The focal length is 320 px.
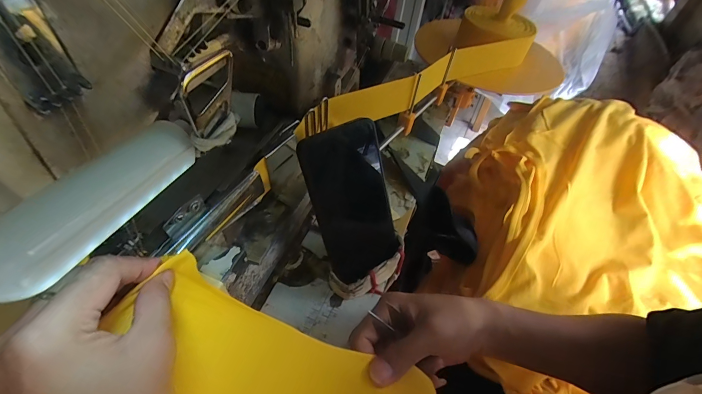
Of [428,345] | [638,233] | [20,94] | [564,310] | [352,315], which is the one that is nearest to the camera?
[20,94]

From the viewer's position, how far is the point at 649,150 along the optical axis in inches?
22.06

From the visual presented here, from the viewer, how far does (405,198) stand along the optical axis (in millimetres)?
436

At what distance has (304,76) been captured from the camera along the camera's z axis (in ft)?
1.069

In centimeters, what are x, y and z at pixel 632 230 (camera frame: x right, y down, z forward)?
(42.8, 5.1, 49.1)

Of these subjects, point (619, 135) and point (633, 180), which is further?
point (619, 135)

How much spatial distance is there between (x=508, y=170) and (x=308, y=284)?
1.319ft

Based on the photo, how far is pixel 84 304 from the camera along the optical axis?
150mm

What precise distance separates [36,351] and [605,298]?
534mm

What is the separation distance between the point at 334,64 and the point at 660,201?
1.826 feet

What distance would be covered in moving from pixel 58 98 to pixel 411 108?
0.356 metres

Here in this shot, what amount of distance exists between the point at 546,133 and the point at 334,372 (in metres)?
0.594

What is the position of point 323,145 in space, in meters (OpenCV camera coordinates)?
(-0.024, -0.045, 0.283)

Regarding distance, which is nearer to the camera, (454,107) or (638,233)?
(638,233)

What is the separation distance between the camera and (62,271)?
100 mm

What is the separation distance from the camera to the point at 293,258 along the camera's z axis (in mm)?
349

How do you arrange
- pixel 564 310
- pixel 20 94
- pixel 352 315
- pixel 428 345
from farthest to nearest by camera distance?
pixel 564 310 > pixel 352 315 > pixel 428 345 > pixel 20 94

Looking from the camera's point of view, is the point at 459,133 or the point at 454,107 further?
the point at 459,133

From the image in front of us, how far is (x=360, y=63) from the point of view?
38.0 centimetres

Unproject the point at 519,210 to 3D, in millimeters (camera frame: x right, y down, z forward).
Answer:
(252, 21, 483)

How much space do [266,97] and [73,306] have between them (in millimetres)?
259

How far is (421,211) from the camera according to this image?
47.3cm

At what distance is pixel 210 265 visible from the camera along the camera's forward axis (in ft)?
0.780
